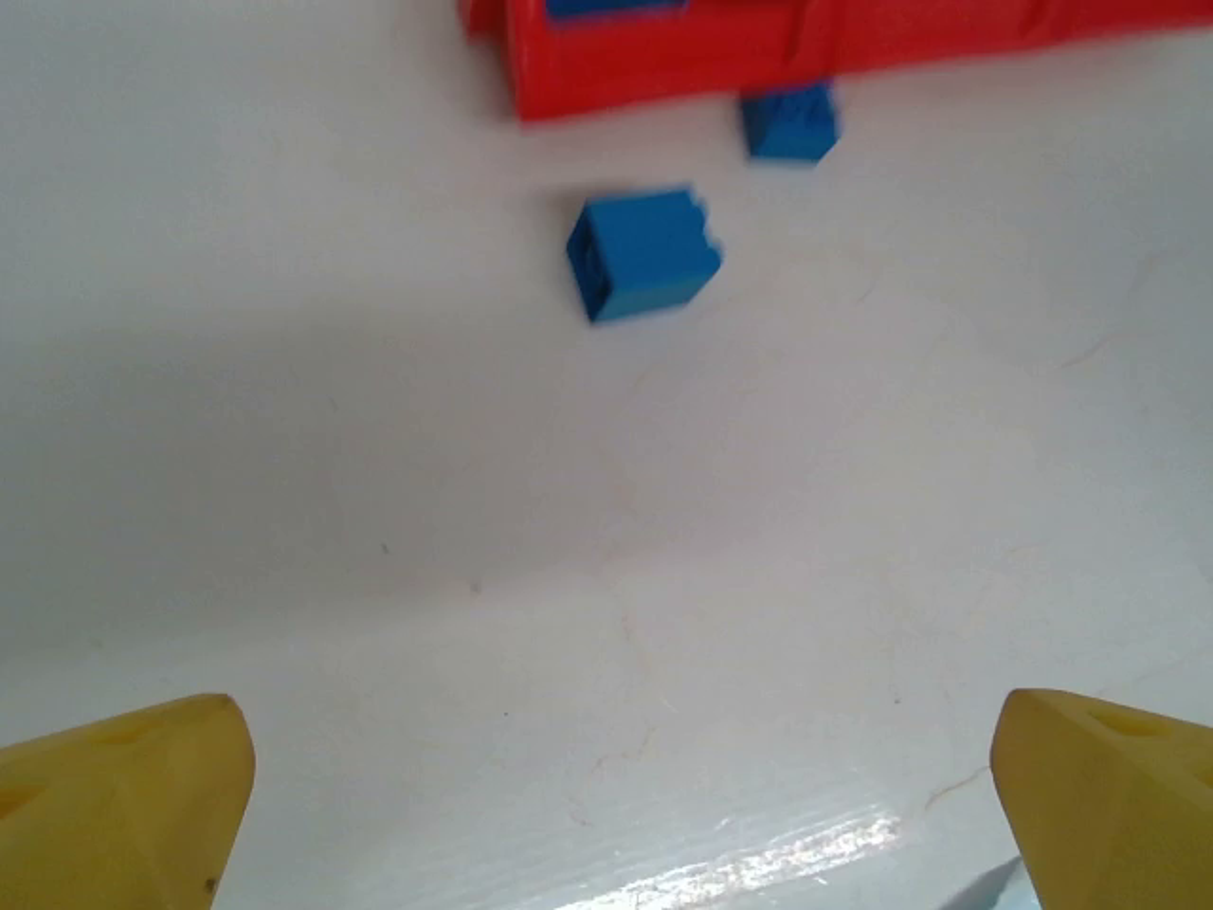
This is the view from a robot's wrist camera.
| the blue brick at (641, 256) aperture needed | 5 cm |
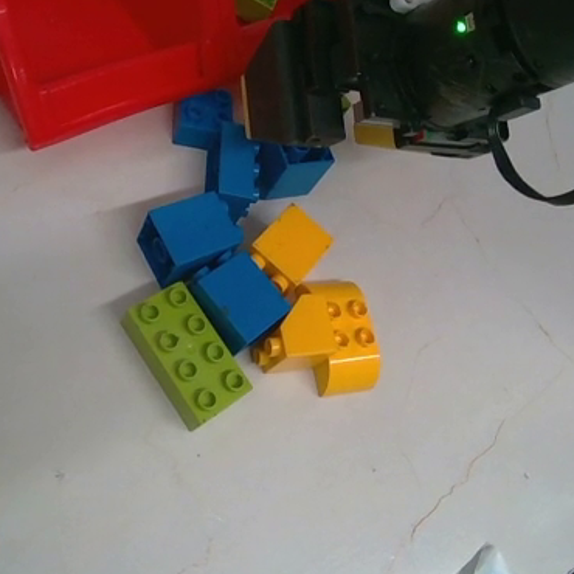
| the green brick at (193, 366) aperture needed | 3 cm |
